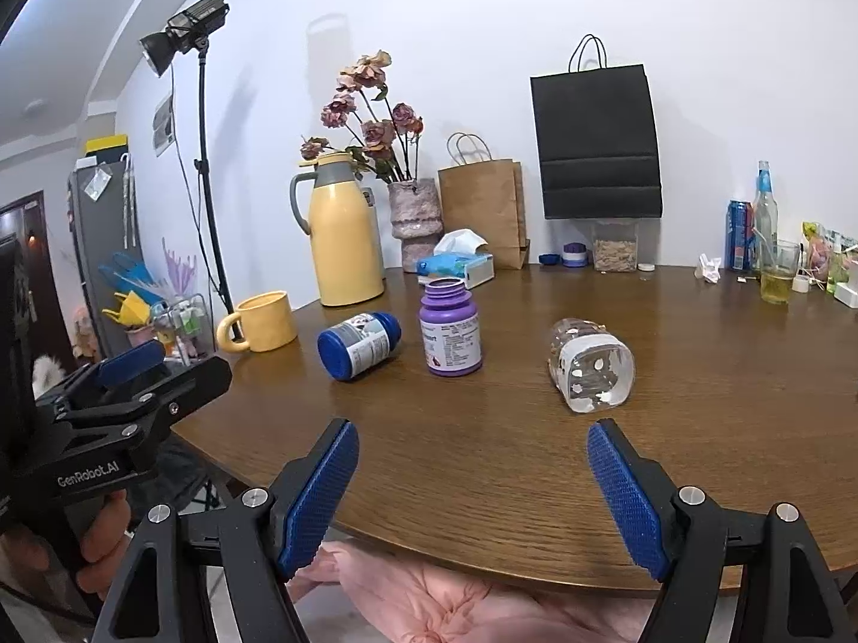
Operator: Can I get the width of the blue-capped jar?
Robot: Around 6.6 centimeters across.
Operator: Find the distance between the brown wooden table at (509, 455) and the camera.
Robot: That's 27.5 centimeters.
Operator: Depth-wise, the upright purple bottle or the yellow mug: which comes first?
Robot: The upright purple bottle is closer to the camera.
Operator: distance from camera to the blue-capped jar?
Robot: Around 40.4 centimeters.
